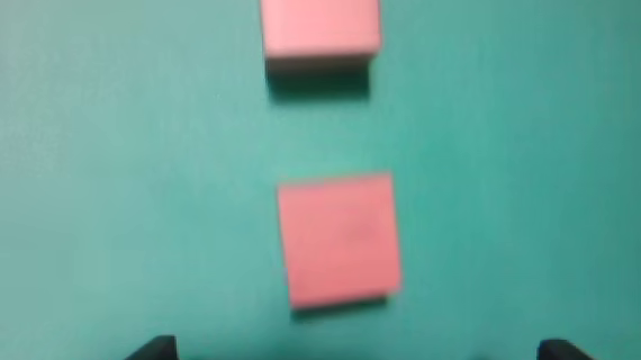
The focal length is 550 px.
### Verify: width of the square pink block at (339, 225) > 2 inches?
No

